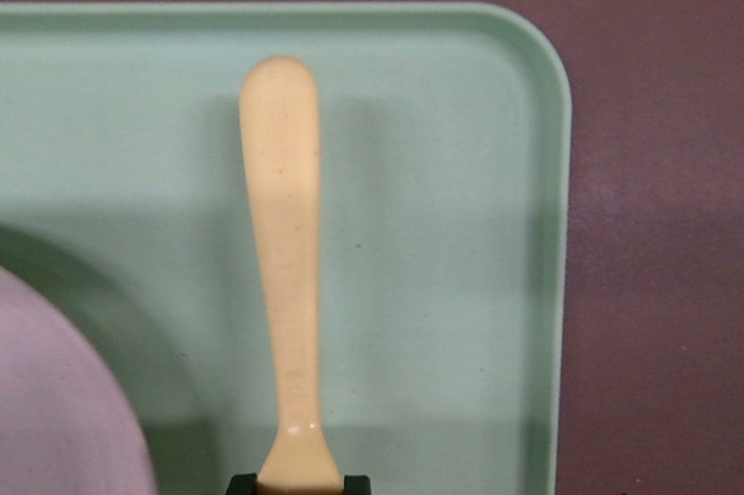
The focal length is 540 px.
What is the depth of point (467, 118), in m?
0.188
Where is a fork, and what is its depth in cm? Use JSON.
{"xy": [299, 480], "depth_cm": 14.6}
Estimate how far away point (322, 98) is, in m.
0.185
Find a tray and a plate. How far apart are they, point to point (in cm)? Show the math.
Tray: at (63, 136), depth ~ 18.3 cm
Plate: at (20, 471), depth ~ 19.5 cm
Gap in the image plane ~ 12.0 cm
Depth gap = 19.5 - 18.3 = 1.2 cm
Total distance = sqrt(gap in the image plane**2 + depth gap**2) = sqrt(12.0**2 + 1.2**2) = 12.1 cm
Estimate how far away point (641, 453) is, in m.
0.213
